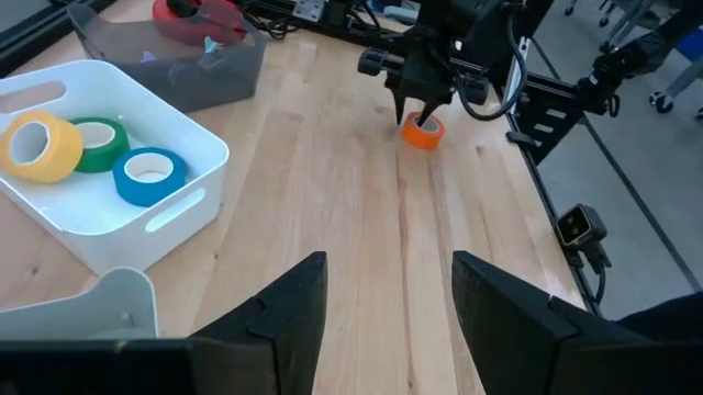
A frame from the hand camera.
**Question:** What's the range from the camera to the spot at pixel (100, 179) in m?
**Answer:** roughly 0.354 m

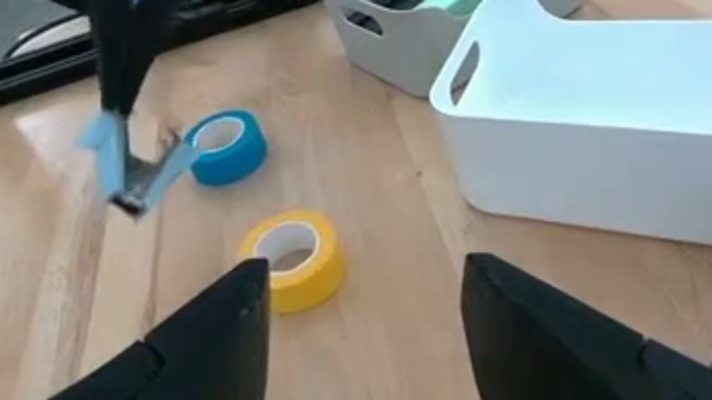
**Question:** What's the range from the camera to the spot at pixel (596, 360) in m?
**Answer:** roughly 0.072 m

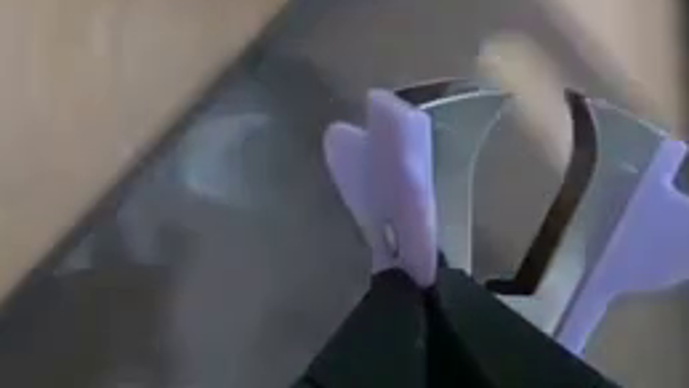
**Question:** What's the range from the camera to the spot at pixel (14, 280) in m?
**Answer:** roughly 0.203 m

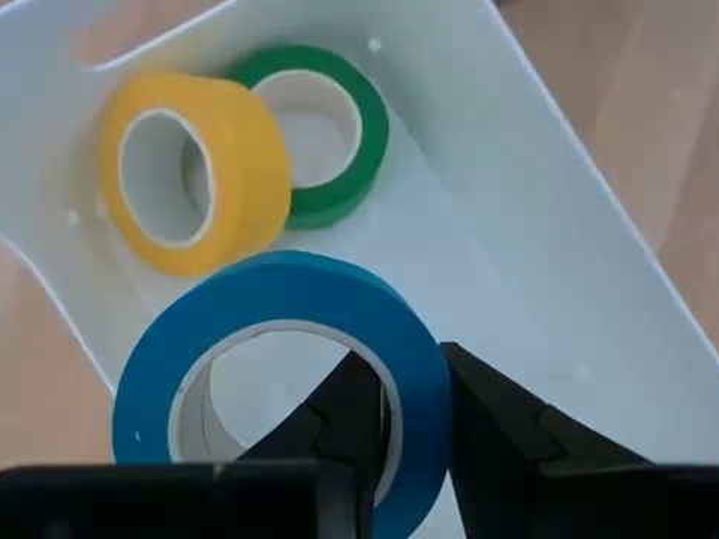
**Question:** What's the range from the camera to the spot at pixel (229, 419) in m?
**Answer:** roughly 0.176 m

